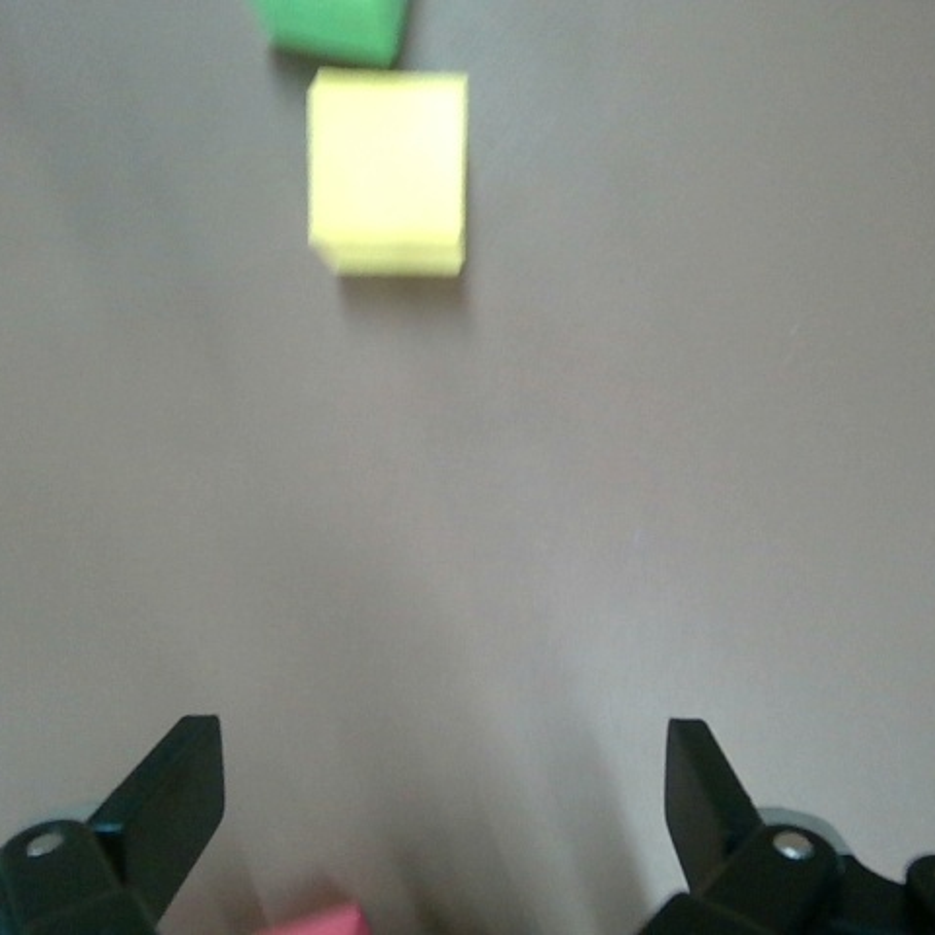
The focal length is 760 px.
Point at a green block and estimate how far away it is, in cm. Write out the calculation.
Position in the image: (343, 30)
Edge pixels: (267, 34), (402, 34)
Apparent size = 402 - 267 = 135 px
Physical size: about 6.3 cm
Depth = focal length * physical size / apparent size = 760 * 6.3 / 135 = 35.5 cm
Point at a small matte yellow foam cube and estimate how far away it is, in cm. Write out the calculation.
Position in the image: (388, 131)
Edge pixels: (311, 171), (465, 173)
Apparent size = sqrt((465 - 311)^2 + (173 - 171)^2) = 154 px
Physical size: about 6.2 cm
Depth = focal length * physical size / apparent size = 760 * 6.2 / 154 = 30.6 cm
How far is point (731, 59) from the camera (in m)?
0.36
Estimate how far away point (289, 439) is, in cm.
36.7
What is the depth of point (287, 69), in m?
0.35
